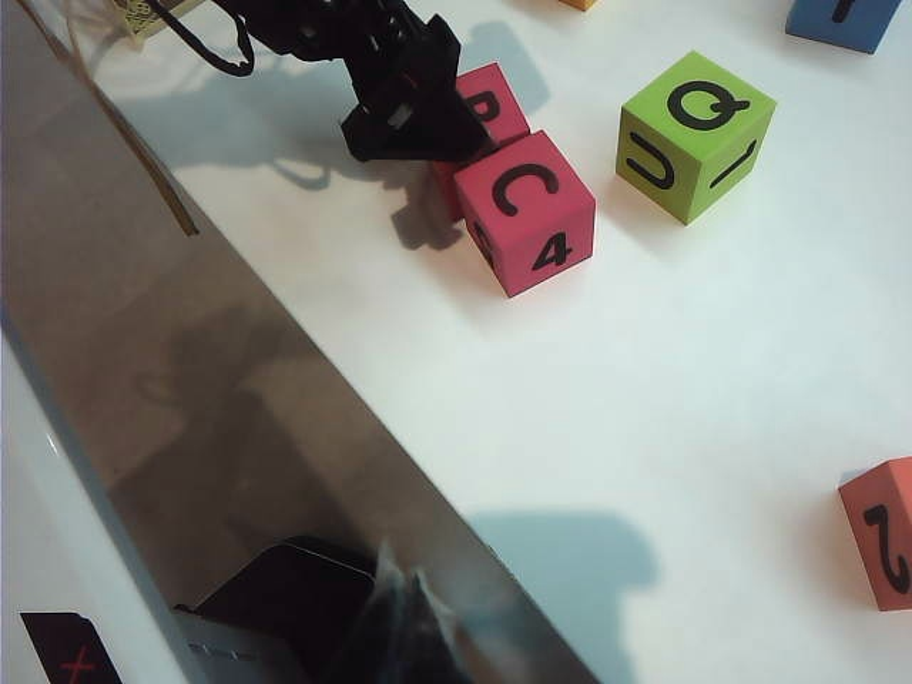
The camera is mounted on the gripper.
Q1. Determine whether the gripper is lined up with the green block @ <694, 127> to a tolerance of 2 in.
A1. No.

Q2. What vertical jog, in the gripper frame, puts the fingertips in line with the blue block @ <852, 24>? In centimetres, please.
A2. Up: 4 cm.

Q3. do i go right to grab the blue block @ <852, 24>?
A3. Yes.

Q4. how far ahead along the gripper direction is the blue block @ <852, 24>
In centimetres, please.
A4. 34 cm.

